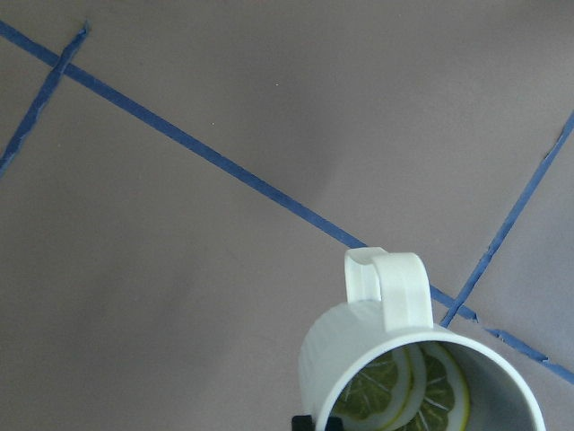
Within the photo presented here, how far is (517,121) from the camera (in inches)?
14.99

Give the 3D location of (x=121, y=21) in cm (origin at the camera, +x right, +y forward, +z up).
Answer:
(-12.8, 32.0, 15.1)

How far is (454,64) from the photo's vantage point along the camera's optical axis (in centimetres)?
36.4

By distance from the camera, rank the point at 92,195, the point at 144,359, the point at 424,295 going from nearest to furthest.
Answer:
the point at 424,295, the point at 92,195, the point at 144,359

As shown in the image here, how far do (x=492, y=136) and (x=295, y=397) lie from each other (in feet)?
0.984

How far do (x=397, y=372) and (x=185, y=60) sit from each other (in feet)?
0.899

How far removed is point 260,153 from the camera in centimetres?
35.1

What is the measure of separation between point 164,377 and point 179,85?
9.81 inches

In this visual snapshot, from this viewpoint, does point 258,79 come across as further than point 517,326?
No

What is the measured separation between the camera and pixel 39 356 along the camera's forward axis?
0.349 metres

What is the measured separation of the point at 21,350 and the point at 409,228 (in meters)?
0.349

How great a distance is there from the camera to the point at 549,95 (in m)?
0.381

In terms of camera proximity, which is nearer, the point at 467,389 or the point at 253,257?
the point at 467,389

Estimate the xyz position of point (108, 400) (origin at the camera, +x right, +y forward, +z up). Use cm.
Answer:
(-15.5, 36.2, -15.8)

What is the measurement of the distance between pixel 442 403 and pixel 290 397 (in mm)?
233

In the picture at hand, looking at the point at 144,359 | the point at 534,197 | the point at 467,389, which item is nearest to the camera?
the point at 467,389

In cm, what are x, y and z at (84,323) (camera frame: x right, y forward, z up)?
(-17.0, 35.0, -8.9)

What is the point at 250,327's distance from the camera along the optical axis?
1.223ft

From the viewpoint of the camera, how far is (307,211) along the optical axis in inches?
14.35

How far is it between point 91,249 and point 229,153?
138 millimetres

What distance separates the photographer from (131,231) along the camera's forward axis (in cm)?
34.5

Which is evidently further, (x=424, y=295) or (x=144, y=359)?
(x=144, y=359)

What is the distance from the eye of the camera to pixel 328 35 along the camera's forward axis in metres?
0.344
